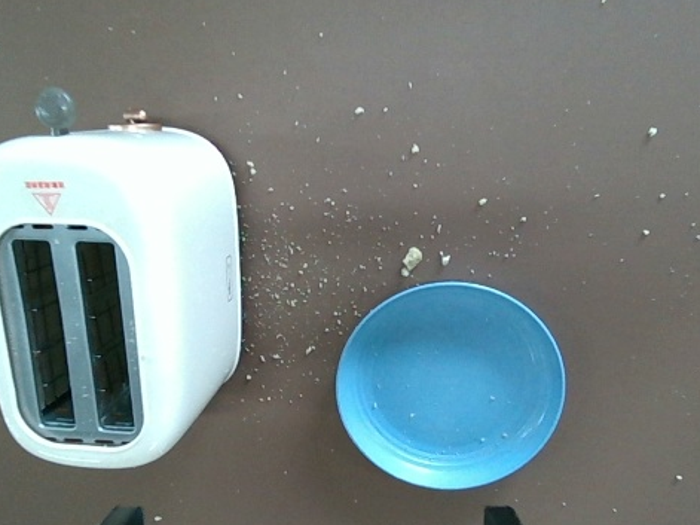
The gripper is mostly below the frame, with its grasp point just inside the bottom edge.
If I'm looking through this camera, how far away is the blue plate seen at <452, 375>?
20.2 inches

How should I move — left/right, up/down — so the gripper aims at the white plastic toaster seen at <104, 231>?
5.3 inches left, 3.4 inches up

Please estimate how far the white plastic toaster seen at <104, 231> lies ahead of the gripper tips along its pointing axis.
7.1 inches

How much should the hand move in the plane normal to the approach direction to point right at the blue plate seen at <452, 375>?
3.9 inches right, 1.4 inches down

